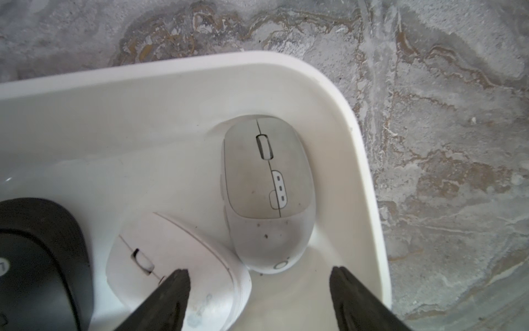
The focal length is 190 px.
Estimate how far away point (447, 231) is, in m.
0.184
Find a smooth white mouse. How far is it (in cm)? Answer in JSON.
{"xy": [267, 183], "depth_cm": 11.4}
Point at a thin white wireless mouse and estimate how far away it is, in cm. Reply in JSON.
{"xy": [157, 246], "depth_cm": 11.8}
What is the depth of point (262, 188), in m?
0.111
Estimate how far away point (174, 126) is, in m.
0.132
